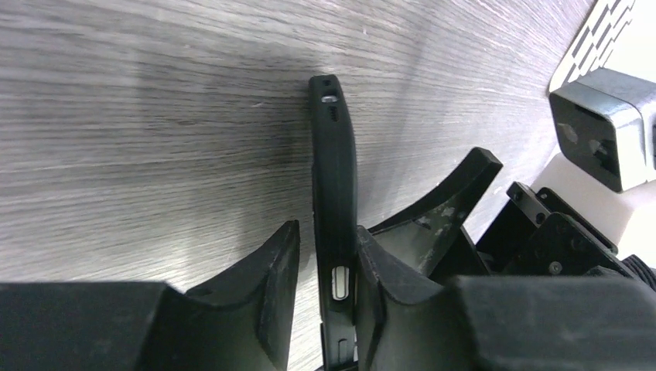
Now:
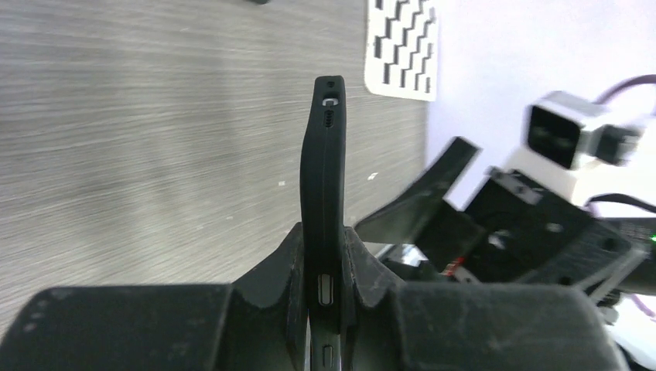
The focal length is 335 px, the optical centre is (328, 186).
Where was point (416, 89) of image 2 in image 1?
hidden
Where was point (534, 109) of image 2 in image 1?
moved
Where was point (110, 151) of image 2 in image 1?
hidden
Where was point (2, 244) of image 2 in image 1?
[175, 217]
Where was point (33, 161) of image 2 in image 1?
[245, 107]
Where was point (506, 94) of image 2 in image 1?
out of view
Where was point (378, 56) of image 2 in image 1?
[574, 55]
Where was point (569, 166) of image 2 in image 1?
moved
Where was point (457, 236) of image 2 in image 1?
moved
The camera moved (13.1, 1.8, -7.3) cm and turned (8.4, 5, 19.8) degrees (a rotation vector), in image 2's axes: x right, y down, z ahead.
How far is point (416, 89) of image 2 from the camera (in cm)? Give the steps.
Same point in image 1: hidden, so can't triangulate
Depth ≈ 70.6 cm
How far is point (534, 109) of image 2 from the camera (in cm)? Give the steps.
Same point in image 1: it moved, so can't triangulate
Depth ≈ 23.2 cm
